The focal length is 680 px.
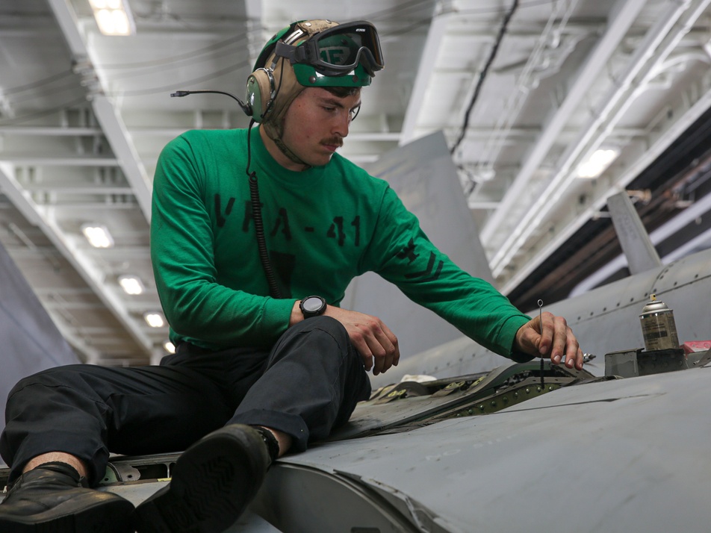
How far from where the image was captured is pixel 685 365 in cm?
131

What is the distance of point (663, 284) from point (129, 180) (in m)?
6.91

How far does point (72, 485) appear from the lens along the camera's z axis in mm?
1083

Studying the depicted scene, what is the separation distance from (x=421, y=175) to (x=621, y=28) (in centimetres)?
326

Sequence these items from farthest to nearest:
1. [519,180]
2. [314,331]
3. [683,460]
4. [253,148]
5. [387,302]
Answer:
1. [519,180]
2. [387,302]
3. [253,148]
4. [314,331]
5. [683,460]

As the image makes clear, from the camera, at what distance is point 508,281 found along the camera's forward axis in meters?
14.1

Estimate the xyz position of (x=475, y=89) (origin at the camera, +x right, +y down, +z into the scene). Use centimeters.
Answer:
(124, -184, 705)

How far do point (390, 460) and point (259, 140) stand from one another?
108 cm

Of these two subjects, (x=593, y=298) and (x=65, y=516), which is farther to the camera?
(x=593, y=298)

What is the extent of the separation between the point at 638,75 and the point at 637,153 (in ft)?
7.37

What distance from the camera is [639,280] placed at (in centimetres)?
280

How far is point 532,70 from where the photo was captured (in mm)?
7047

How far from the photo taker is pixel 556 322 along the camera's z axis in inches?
59.8

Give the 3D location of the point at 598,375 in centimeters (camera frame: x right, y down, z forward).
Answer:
(62, 28, 175)

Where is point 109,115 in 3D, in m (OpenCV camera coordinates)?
(-2.52, -1.55, 6.97)

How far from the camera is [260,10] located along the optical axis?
5.78 m

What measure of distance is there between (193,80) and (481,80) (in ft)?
9.55

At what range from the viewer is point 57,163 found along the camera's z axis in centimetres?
821

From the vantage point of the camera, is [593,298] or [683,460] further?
[593,298]

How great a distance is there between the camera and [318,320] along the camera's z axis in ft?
4.45

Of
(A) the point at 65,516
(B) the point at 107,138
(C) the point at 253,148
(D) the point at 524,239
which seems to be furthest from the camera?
(D) the point at 524,239

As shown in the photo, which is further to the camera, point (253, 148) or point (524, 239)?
point (524, 239)

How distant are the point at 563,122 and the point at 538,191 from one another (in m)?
1.47
